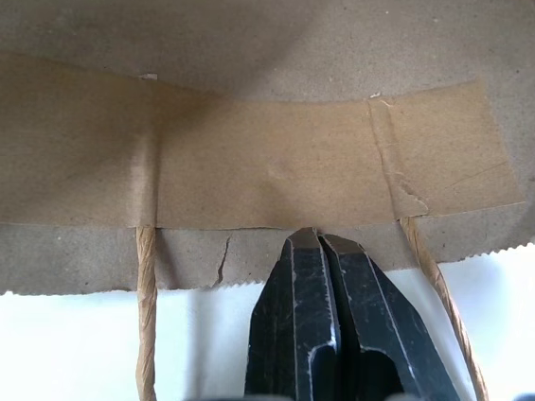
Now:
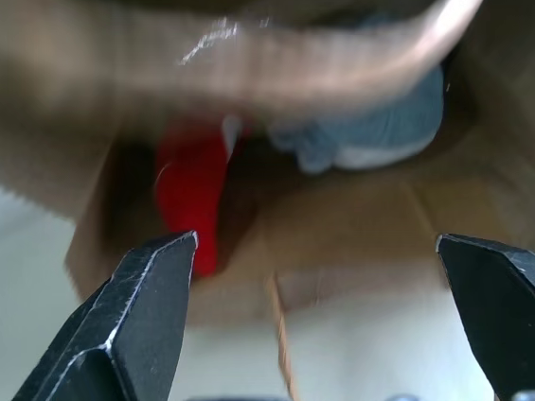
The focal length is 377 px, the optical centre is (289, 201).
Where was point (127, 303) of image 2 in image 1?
on the gripper
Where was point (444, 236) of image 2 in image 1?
on the gripper
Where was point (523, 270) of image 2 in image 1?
on the gripper
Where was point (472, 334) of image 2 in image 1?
on the gripper
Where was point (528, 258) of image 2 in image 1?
on the gripper
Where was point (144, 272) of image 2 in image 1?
on the gripper
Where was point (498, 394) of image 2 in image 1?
on the gripper
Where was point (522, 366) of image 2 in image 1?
on the gripper
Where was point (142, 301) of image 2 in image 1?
on the gripper
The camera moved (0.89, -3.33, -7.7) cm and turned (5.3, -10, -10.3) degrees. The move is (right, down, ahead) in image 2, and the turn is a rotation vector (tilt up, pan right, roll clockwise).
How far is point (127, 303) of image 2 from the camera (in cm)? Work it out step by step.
Same point in image 1: it moves with the camera, so can't triangulate
Estimated depth: about 6.3 cm
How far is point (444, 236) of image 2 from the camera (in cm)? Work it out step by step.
Same point in image 1: it moves with the camera, so can't triangulate
Estimated depth: about 10.2 cm
